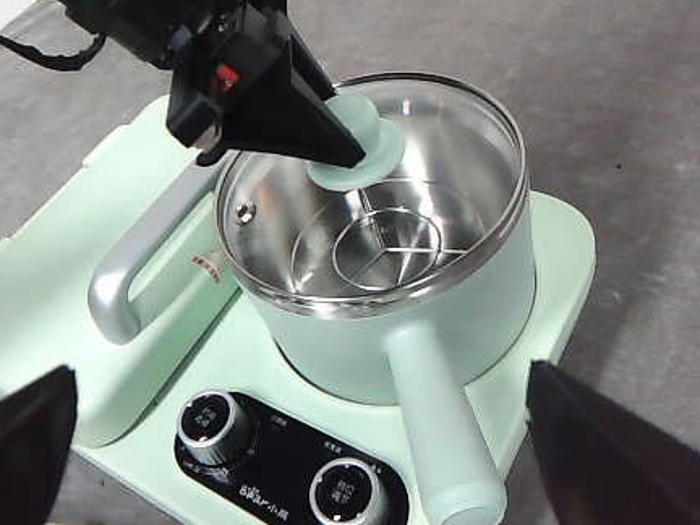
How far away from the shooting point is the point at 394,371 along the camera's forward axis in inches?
12.86

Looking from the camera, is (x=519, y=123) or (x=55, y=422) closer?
(x=55, y=422)

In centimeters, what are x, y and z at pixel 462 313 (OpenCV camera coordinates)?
(5.0, 2.3, 33.3)

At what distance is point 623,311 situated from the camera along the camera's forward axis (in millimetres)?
444

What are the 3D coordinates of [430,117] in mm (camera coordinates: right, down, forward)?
(42, -76, 382)

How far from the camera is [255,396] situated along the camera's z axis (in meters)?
0.402

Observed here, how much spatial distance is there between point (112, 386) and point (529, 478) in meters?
0.224

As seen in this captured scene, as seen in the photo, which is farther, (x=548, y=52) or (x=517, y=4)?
(x=517, y=4)

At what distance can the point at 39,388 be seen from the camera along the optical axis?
0.109 m

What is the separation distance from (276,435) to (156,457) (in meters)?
0.067

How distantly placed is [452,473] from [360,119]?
0.505 feet

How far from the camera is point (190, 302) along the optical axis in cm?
42.1

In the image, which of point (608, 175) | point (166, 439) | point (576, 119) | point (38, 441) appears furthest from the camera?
point (576, 119)

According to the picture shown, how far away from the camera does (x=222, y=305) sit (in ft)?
1.445

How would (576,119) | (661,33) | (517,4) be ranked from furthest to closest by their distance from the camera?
(517,4) → (661,33) → (576,119)

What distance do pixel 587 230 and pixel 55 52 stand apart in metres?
0.671

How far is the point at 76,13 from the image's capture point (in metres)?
0.274

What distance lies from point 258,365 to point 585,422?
324mm

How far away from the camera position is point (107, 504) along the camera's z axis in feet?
1.454

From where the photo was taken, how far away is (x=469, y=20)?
666 millimetres

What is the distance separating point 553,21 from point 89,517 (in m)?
0.526

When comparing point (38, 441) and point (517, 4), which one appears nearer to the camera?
point (38, 441)

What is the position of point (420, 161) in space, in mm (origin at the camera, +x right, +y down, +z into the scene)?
(37, -53, 382)
